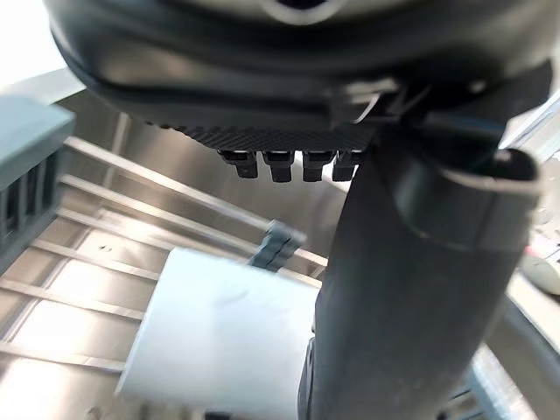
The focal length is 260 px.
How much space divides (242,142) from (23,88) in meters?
0.24

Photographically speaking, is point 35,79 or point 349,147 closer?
point 349,147

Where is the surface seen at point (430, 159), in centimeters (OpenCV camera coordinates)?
(2.3, -1.0, 4.4)

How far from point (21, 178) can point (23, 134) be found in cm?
3.1

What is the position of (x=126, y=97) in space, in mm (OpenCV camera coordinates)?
(-31, -23, 49)

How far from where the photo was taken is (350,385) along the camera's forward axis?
0.06m

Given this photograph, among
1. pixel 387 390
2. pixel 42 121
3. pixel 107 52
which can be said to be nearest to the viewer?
pixel 107 52

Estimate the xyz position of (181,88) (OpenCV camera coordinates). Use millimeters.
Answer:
(-20, -24, 47)

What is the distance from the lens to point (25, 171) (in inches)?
6.16

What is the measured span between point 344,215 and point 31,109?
0.24 m

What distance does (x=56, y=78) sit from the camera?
0.748 ft

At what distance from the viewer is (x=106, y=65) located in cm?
4.4

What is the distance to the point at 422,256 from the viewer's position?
4.7 cm

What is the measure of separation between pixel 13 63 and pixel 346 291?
0.32m

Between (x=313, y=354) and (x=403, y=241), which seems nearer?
(x=403, y=241)

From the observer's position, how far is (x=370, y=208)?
52 millimetres

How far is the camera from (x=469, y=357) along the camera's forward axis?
5.7 cm

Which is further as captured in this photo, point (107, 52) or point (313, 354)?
point (313, 354)

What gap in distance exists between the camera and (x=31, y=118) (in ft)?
0.58

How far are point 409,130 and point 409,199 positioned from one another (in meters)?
0.01

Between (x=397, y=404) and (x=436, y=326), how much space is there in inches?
1.05

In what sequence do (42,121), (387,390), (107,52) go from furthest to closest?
1. (42,121)
2. (387,390)
3. (107,52)

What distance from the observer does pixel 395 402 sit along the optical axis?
0.210 ft
